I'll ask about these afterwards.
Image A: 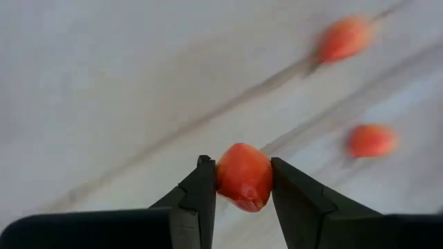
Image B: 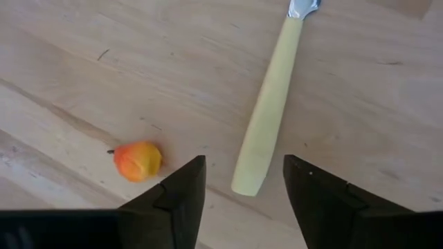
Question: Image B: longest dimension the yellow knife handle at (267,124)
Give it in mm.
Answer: Around 109 millimeters long.

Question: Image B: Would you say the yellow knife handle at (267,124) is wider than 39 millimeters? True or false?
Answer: false

